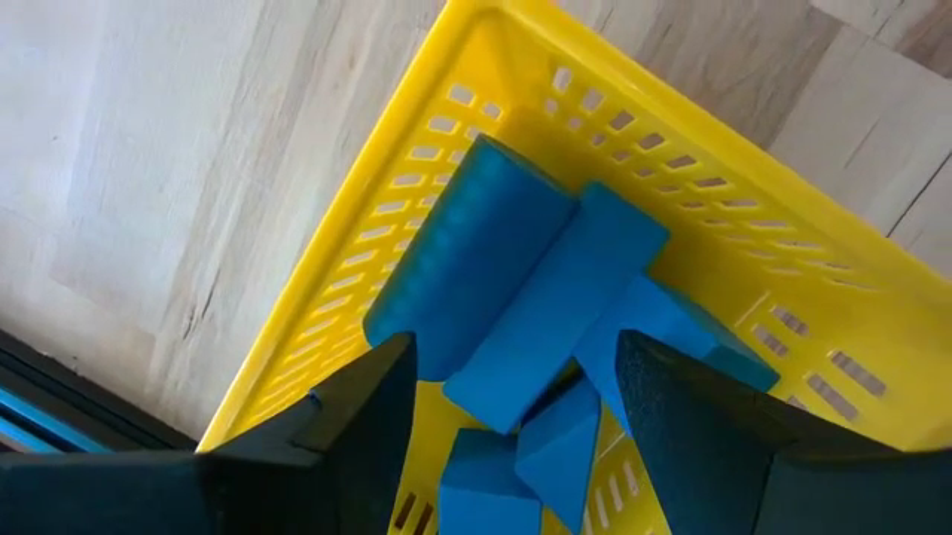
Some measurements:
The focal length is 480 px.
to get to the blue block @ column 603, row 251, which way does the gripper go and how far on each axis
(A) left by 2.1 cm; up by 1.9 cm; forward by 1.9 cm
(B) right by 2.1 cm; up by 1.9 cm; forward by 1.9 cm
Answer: B
